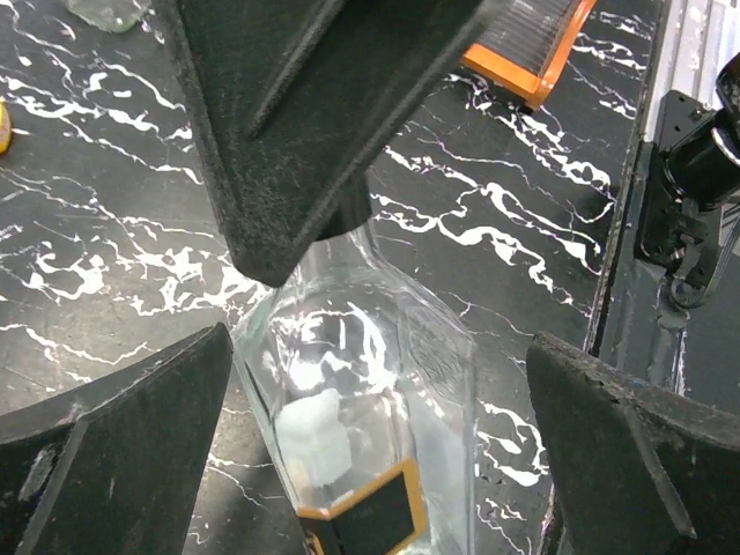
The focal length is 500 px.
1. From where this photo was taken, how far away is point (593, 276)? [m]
0.383
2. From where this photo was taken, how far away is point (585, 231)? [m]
0.398
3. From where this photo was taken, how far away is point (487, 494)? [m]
0.304
